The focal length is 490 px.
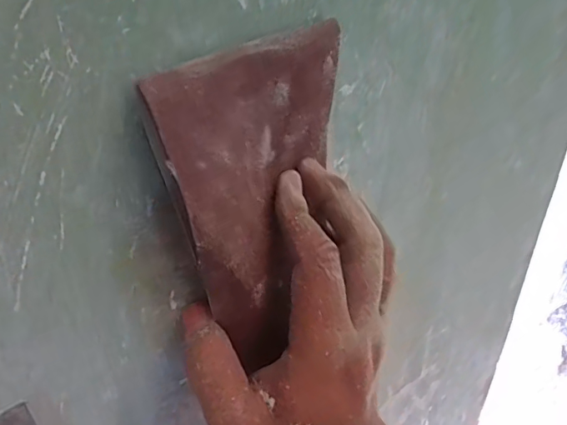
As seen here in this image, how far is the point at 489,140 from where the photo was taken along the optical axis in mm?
376

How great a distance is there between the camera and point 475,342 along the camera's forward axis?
0.548m

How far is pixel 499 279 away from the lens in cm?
50.3

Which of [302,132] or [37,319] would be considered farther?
[302,132]

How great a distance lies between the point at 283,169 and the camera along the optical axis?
235mm

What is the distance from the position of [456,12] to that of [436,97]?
50 mm

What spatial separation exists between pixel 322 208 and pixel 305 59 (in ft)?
0.224

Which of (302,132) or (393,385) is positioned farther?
(393,385)

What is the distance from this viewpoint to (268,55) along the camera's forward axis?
20.0 centimetres

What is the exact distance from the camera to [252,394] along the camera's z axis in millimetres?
222

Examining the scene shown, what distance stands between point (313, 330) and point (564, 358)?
158.1 cm

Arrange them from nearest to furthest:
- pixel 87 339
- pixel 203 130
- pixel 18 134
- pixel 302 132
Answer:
pixel 18 134, pixel 203 130, pixel 87 339, pixel 302 132

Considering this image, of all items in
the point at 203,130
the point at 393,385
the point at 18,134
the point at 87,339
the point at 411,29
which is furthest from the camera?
the point at 393,385

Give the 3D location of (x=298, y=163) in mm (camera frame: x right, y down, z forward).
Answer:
(8, -24, 240)

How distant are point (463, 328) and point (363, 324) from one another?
31.9 centimetres

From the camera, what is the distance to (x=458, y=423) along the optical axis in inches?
24.76

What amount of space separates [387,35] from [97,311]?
19.6cm

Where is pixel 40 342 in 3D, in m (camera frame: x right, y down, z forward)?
(-0.099, 0.053, 0.200)

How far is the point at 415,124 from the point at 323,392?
6.84 inches

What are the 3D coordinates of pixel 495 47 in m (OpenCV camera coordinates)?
(0.141, -0.109, 0.326)

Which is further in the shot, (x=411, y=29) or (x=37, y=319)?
(x=411, y=29)

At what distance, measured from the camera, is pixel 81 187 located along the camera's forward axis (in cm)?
18.5

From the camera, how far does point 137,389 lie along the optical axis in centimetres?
24.6
